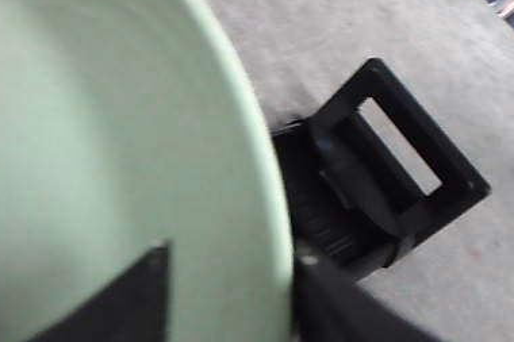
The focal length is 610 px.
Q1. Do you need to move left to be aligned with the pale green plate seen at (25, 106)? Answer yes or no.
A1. yes

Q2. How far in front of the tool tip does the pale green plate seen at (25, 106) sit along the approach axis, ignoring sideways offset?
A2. 7.4cm

